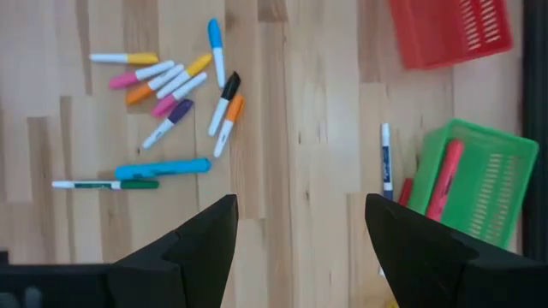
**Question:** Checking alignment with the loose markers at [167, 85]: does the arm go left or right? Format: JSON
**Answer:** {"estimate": "left"}

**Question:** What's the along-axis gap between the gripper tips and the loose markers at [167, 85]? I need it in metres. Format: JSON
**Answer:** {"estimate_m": 0.270}

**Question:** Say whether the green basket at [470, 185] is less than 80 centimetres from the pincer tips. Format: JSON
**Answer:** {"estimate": true}

